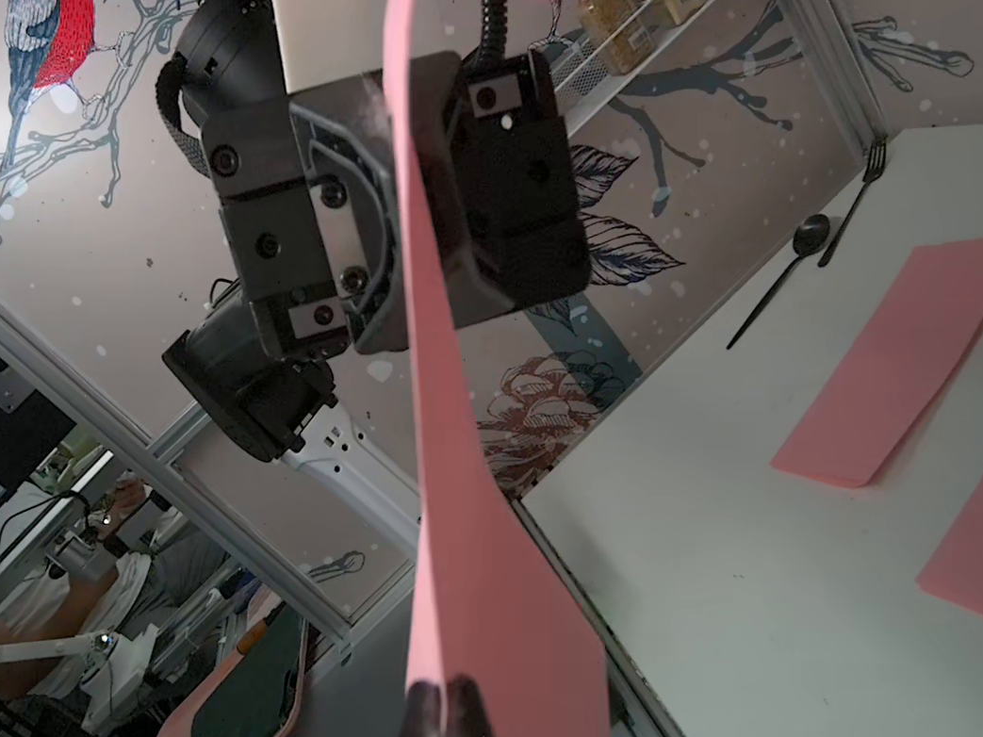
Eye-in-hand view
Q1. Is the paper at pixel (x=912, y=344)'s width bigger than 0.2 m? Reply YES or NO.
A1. NO

